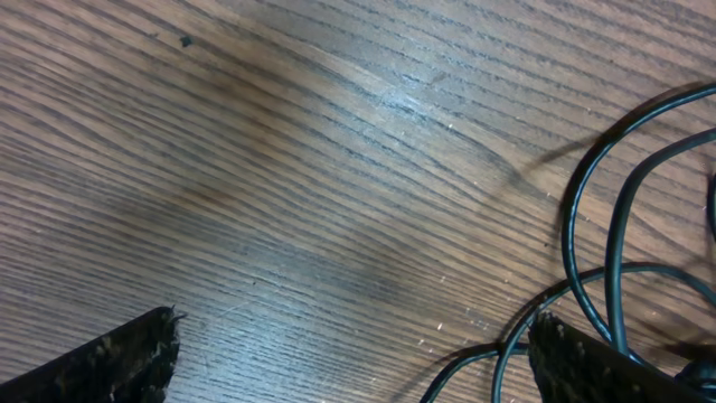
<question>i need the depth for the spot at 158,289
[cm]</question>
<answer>About 14 cm.</answer>
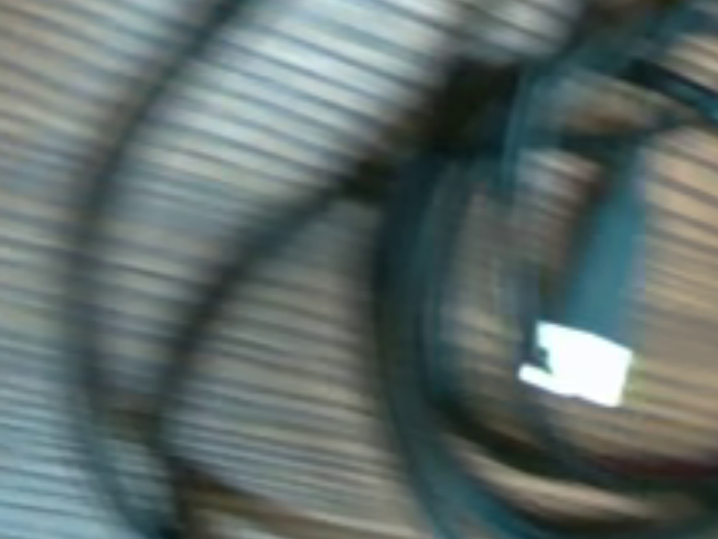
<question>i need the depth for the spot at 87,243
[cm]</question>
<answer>About 18 cm.</answer>
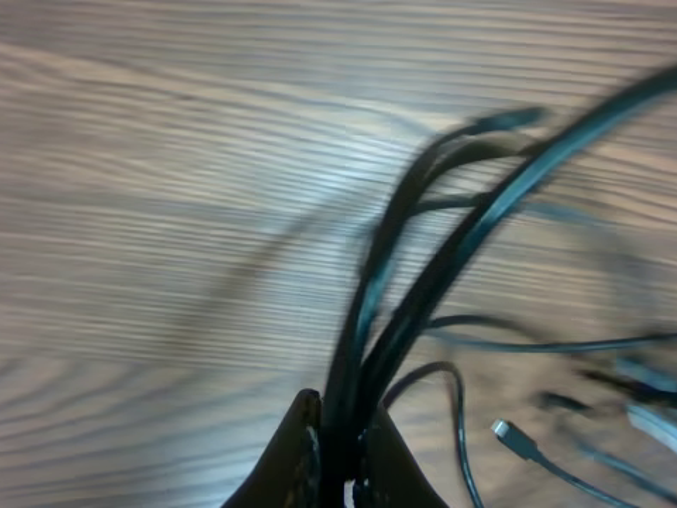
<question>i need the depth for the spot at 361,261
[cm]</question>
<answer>About 27 cm.</answer>
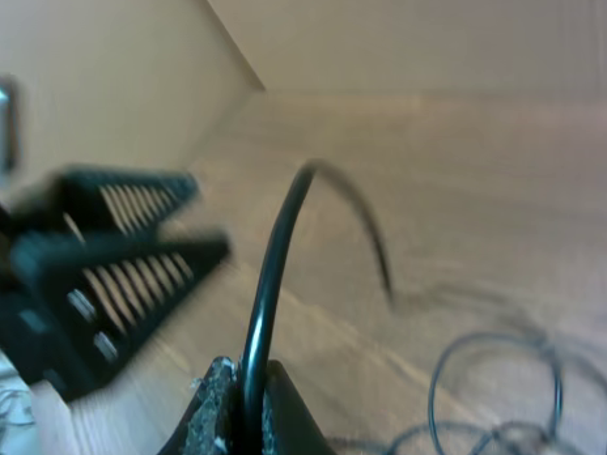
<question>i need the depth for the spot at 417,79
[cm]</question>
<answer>About 67 cm.</answer>
